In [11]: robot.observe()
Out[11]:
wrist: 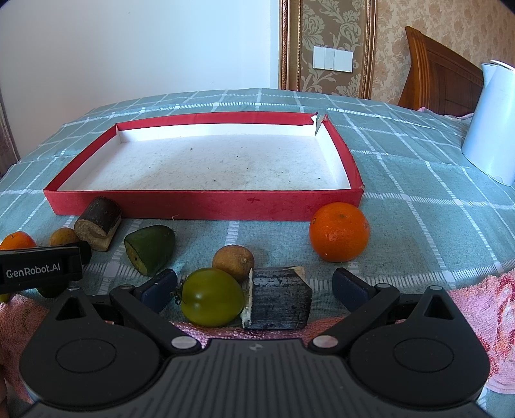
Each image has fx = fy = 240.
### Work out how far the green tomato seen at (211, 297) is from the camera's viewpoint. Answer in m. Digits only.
0.116

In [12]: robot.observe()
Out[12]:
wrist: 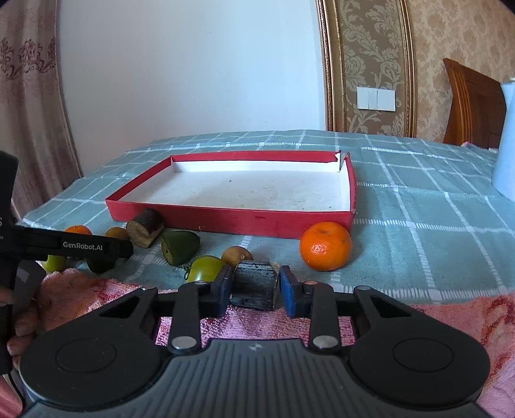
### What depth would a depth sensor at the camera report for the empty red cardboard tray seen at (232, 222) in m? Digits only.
0.244

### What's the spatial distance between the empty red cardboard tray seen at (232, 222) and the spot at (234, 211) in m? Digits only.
0.016

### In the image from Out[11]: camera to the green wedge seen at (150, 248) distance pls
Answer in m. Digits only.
0.148

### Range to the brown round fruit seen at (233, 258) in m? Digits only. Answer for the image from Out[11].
0.144

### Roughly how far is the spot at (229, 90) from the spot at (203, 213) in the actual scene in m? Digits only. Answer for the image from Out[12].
0.801

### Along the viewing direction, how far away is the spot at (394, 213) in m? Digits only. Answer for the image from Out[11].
0.207

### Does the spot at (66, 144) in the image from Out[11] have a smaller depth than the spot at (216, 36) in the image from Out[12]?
Yep.

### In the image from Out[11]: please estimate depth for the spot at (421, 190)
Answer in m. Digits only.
0.243

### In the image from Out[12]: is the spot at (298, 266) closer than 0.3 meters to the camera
Yep.

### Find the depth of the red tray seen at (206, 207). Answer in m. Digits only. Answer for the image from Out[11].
0.187

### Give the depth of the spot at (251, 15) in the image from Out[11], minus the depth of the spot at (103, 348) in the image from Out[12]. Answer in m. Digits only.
0.610

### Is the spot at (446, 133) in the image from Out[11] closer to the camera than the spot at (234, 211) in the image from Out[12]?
Nope.

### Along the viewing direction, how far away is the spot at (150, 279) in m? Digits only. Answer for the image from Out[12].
0.204

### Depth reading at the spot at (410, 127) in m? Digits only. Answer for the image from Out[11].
0.424

